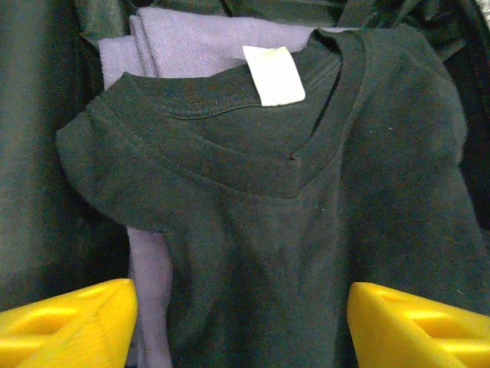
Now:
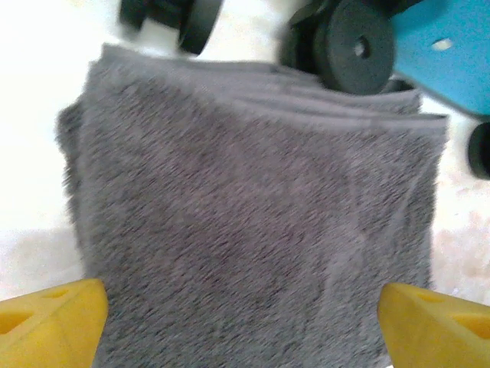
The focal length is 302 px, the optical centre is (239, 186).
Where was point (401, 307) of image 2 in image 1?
on the gripper
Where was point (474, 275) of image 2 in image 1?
out of view
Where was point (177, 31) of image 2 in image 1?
out of view
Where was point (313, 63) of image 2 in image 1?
out of view
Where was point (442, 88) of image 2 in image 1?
out of view
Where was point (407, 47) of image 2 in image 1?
out of view
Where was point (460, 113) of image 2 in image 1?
out of view
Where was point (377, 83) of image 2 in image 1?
out of view
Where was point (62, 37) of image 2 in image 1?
out of view
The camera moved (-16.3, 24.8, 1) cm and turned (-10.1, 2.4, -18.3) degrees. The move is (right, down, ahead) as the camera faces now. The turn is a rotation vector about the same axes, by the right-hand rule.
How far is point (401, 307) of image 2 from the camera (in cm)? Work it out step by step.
In image 1: it moves with the camera, so can't triangulate
Depth by eye ≈ 8.2 cm
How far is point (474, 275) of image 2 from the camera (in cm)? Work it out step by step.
In image 1: out of view, so can't triangulate
Depth by eye ≈ 30.5 cm
